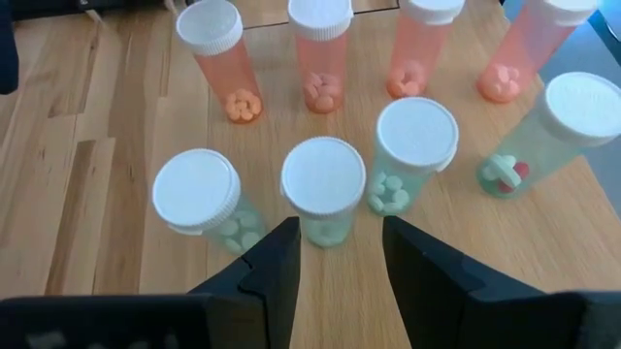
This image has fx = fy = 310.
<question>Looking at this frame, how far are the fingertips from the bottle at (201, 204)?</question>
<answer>It measures 1.9 inches.</answer>
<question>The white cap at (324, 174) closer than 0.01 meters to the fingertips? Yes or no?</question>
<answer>no</answer>
